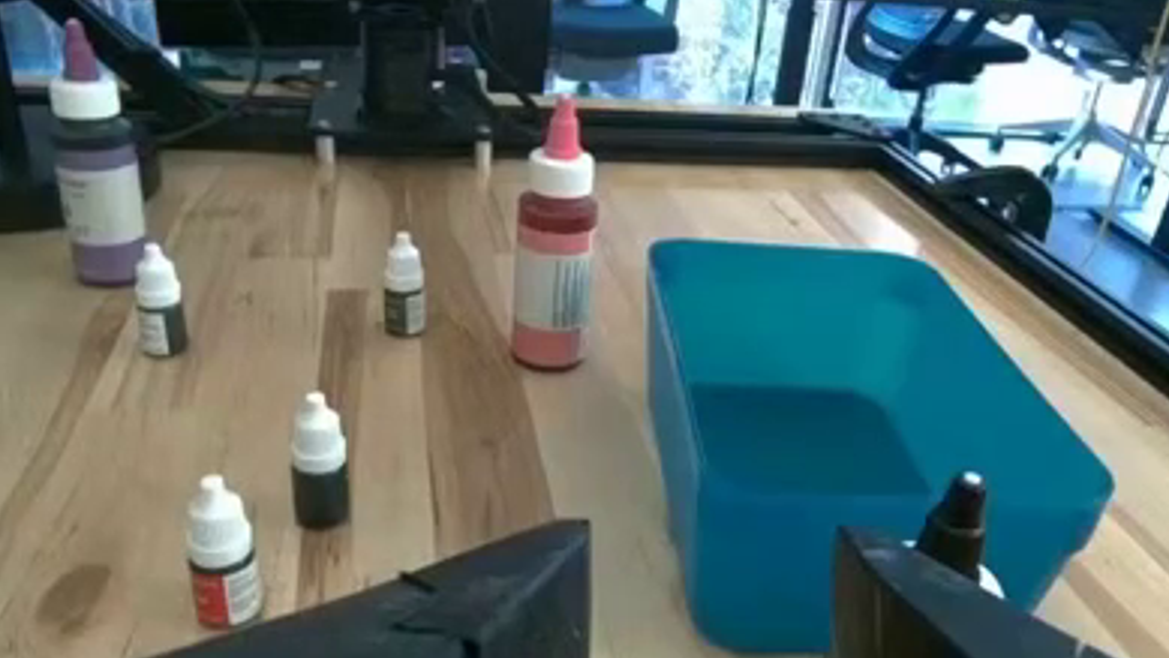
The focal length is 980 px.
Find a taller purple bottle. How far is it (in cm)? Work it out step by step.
Position in the image: (94, 142)
Edges: (76, 21), (114, 282)
Apparent span = sqrt((114 - 76)**2 + (282 - 21)**2) = 264 px
Physical span ~ 11.9 cm
Depth = focal length * physical span / apparent span = 980 * 11.9 / 264 = 44.2 cm
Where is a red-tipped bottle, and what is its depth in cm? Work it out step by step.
Position in the image: (557, 202)
Edges: (548, 368), (564, 98)
Apparent span = sqrt((564 - 548)**2 + (368 - 98)**2) = 270 px
Physical span ~ 11.7 cm
Depth = focal length * physical span / apparent span = 980 * 11.7 / 270 = 42.5 cm
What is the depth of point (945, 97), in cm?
356.7
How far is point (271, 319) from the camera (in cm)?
46.1
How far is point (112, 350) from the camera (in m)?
0.422
